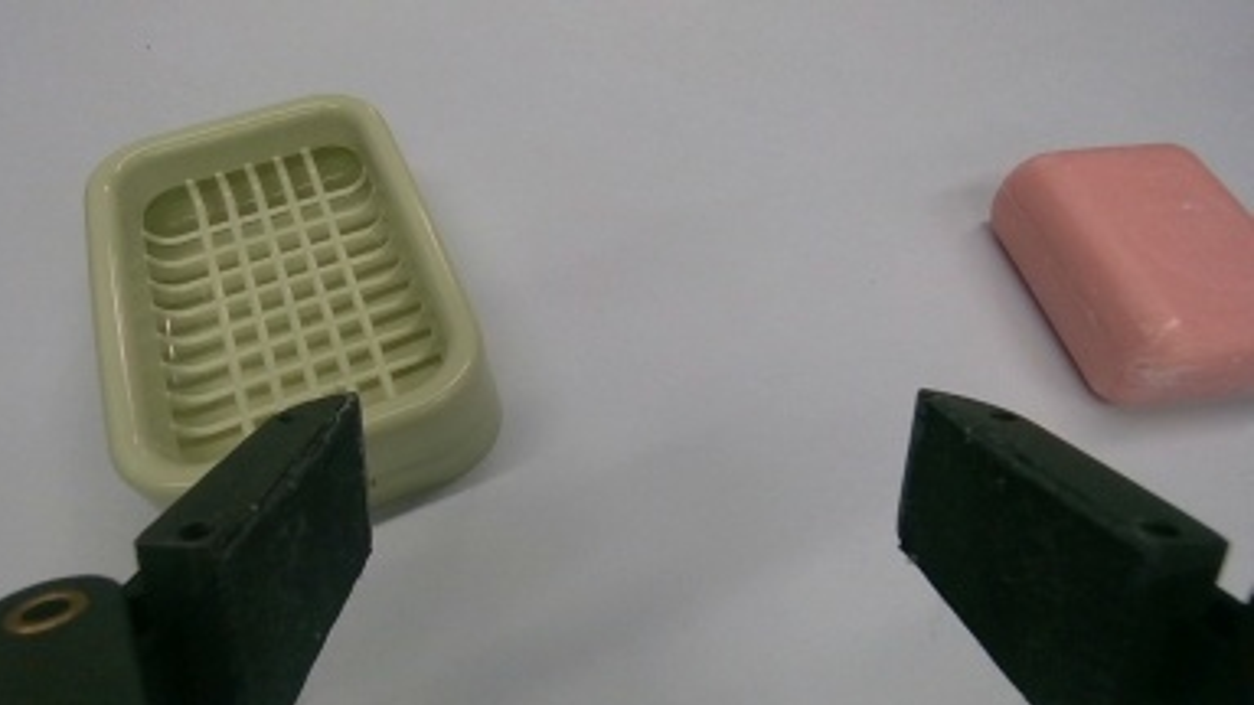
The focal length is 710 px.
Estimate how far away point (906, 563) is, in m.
0.169
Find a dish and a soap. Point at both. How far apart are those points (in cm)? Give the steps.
Dish: pixel (275, 285), depth ≈ 19.5 cm
Soap: pixel (1138, 272), depth ≈ 18.2 cm
Offset across the image ≈ 22.8 cm
Depth offset = 19.5 − 18.2 = 1.3 cm
Straight-line distance = √(offset across the image² + depth offset²) = √(22.8² + 1.3²) = 22.8 cm
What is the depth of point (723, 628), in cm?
16.1
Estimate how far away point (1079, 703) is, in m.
0.070
